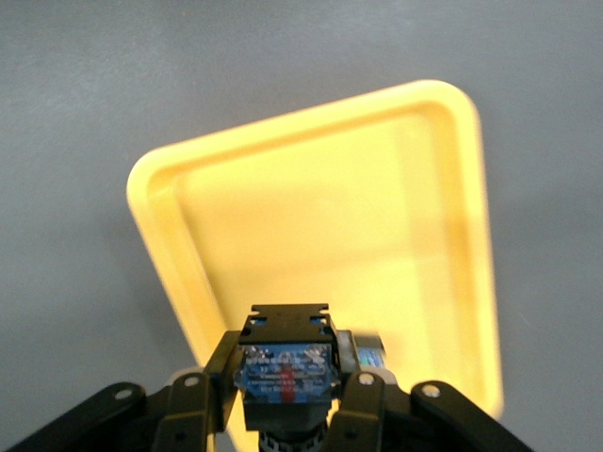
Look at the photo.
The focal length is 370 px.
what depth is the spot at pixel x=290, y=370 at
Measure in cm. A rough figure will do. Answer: 12
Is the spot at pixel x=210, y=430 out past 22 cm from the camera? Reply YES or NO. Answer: NO.
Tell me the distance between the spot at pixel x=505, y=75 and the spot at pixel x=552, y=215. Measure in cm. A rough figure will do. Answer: 13
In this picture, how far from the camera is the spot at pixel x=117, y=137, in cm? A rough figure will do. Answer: 29
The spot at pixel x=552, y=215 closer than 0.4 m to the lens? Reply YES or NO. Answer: YES.
